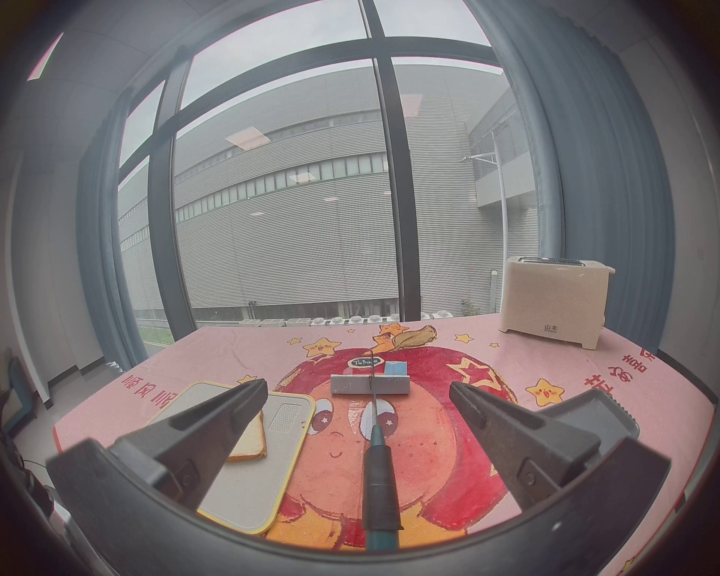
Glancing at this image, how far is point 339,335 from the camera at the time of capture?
0.471 meters

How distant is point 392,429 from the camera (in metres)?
0.204

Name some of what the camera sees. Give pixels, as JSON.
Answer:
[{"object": "grey tray", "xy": [600, 408]}]

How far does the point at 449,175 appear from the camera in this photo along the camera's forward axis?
2.310 feet

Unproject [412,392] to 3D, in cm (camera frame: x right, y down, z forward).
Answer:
(7.7, 15.1, 26.1)

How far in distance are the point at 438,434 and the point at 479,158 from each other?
3.189 ft

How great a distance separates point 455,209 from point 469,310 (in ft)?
1.511

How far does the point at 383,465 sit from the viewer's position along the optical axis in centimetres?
11.1

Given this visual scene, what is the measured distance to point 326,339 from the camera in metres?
0.449

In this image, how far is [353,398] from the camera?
0.262 metres

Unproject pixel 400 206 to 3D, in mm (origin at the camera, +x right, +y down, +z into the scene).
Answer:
(150, -303, 679)

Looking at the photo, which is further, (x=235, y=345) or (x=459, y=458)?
(x=235, y=345)

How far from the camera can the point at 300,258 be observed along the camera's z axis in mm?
923

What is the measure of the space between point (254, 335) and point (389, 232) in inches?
26.38

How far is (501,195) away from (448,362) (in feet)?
2.627

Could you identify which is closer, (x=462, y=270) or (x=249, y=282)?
(x=462, y=270)

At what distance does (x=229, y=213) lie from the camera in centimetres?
90.5

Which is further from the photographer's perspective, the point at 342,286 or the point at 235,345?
the point at 342,286
